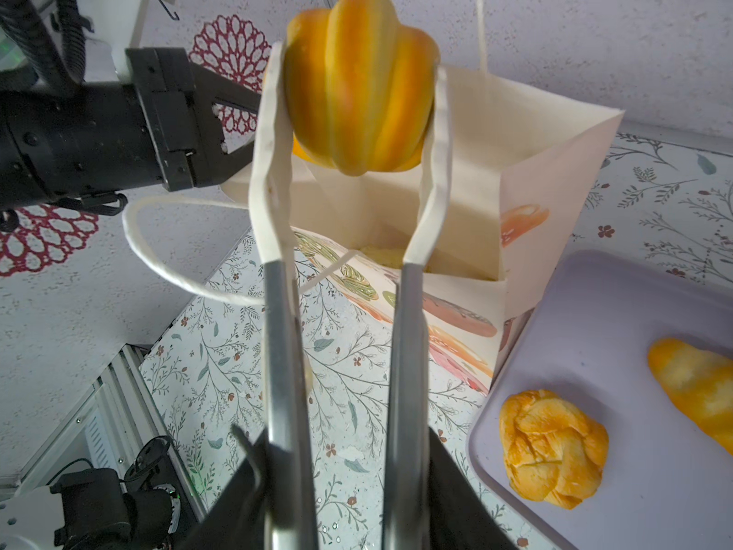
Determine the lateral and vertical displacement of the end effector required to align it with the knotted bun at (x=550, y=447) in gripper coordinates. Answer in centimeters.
In the gripper's frame, pointing the fingers straight at the knotted bun at (x=550, y=447) calls for a shift of 17.8 cm right and 16.4 cm down.

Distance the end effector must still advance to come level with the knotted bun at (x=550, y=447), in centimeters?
11.0 cm in the pointing direction.

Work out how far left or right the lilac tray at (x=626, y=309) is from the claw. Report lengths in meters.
Probably 0.294 m right.

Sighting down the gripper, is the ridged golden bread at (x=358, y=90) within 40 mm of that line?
no

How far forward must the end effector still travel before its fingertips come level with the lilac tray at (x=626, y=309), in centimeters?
20.5 cm from the fingertips.

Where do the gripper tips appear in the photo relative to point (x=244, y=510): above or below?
The gripper tips appear above point (x=244, y=510) in the photo.

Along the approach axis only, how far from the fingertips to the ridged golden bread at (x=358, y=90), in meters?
Approx. 0.054 m.

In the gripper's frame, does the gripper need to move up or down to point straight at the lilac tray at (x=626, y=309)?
To aim directly at the lilac tray at (x=626, y=309), the end effector must shift, in its own frame, down.

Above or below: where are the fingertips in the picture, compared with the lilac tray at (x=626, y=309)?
The fingertips appear below the lilac tray at (x=626, y=309) in the picture.

